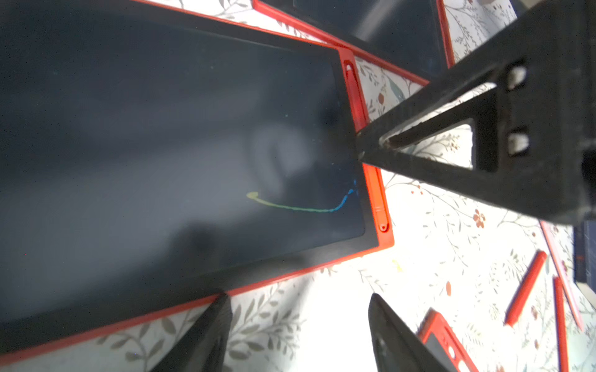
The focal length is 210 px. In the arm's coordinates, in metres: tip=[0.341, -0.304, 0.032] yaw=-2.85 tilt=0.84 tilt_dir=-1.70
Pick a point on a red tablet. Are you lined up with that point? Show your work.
Red tablet: pixel (187, 182)
Going straight down, the gripper lands at: (284, 296)
Gap right in the image ~ -0.052 m
Gap up in the image ~ 0.052 m
Image right, in the arm's axes = (cos(yaw), sin(yaw)) = (cos(-2.85), sin(-2.85)) = (-0.958, -0.287)
Image up, in the arm's axes = (-sin(yaw), cos(yaw)) = (0.287, -0.958)
Move = gap right * image right + gap up * image up = -0.052 * (-0.958, -0.287) + 0.052 * (0.287, -0.958) = (0.065, -0.035) m
New position = tip + move = (0.341, -0.304) + (0.065, -0.035) = (0.406, -0.339) m
Distance to move = sqrt(0.065**2 + (-0.035)**2) = 0.074 m
Lined up (within 0.02 m)? 0.074 >= 0.02, so no
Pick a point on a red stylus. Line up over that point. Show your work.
Red stylus: pixel (516, 307)
Going straight down, the gripper lands at: (284, 296)
Gap right in the image ~ 0.222 m
Gap up in the image ~ -0.027 m
Image right, in the arm's axes = (cos(yaw), sin(yaw)) = (cos(-2.85), sin(-2.85)) = (-0.958, -0.287)
Image up, in the arm's axes = (-sin(yaw), cos(yaw)) = (0.287, -0.958)
Move = gap right * image right + gap up * image up = 0.222 * (-0.958, -0.287) + (-0.027) * (0.287, -0.958) = (-0.220, -0.038) m
New position = tip + move = (0.341, -0.304) + (-0.220, -0.038) = (0.121, -0.342) m
Distance to move = sqrt((-0.220)**2 + (-0.038)**2) = 0.223 m
Lined up before the move (within 0.02 m)? 0.223 >= 0.02, so no
